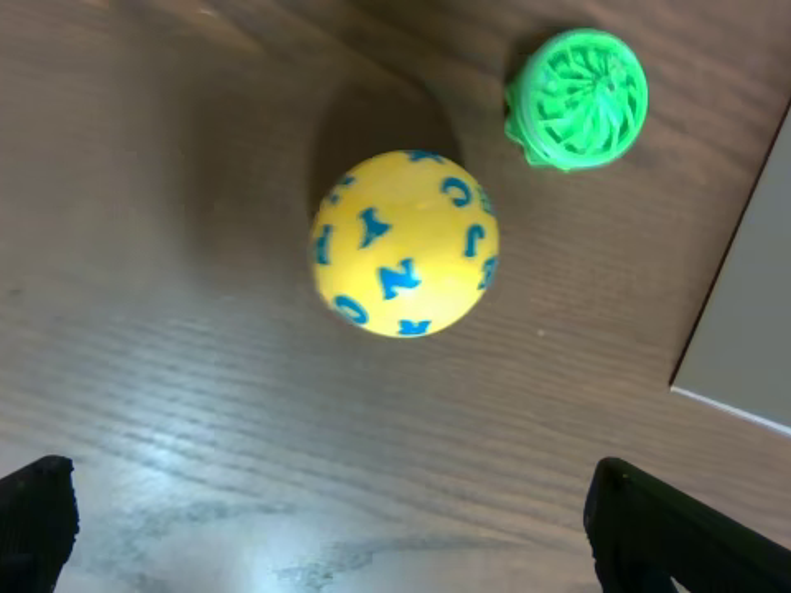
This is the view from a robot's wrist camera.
would the yellow ball be more than 88 millimetres across
Reply YES or NO.

NO.

Report the depth value at the round green spoked toy. No need to be exact. Spell it out.

Two hundred seven millimetres.

Find the distance between the round green spoked toy at (x=577, y=93) and the yellow ball at (x=406, y=229). No need to be exact. Spell it out.

One hundred three millimetres.

